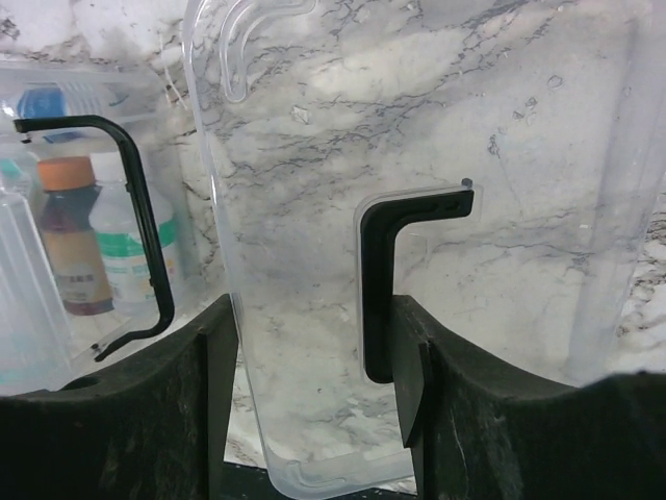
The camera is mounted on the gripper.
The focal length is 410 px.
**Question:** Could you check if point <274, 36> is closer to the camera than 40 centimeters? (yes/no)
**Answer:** Yes.

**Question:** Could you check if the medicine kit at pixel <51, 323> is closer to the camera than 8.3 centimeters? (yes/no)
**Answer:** No.

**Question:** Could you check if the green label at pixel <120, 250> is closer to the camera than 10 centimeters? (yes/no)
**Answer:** No.

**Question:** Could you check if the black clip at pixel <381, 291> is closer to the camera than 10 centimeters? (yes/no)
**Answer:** No.

